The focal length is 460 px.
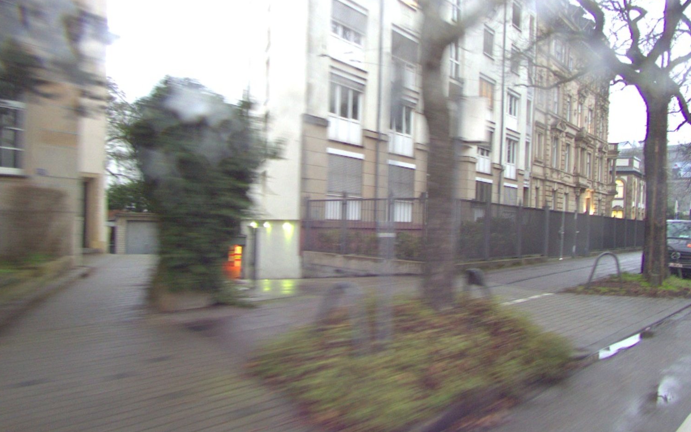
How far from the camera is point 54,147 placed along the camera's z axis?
34.4ft

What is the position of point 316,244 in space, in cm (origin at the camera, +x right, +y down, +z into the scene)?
(-105, 100, 1646)

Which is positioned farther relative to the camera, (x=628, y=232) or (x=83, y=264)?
(x=628, y=232)

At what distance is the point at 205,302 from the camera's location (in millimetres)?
6730

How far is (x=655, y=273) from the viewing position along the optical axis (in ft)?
37.8

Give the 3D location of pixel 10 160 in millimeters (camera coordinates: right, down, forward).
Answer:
(-7589, -1214, 10008)

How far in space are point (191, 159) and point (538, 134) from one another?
31213 mm

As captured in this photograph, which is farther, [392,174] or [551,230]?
[551,230]

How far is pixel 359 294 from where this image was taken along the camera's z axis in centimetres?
849

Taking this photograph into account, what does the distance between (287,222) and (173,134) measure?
1235cm

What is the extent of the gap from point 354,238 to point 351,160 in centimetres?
419

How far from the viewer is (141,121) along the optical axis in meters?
5.88

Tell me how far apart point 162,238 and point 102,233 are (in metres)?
12.5

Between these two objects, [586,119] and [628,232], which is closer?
[628,232]

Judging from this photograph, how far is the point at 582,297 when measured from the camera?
31.9 ft

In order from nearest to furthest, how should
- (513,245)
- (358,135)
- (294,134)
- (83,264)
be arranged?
(83,264) < (513,245) < (294,134) < (358,135)

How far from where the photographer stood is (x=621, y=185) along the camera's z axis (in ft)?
182

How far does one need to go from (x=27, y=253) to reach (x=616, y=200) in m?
60.2

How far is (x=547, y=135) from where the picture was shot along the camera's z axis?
34.0 meters

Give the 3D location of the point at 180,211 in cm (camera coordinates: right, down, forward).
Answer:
(-221, -6, 603)

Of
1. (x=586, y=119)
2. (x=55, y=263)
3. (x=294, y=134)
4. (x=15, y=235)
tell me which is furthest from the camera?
(x=586, y=119)

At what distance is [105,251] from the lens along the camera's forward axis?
16.8 metres

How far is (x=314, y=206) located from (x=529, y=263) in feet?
25.1
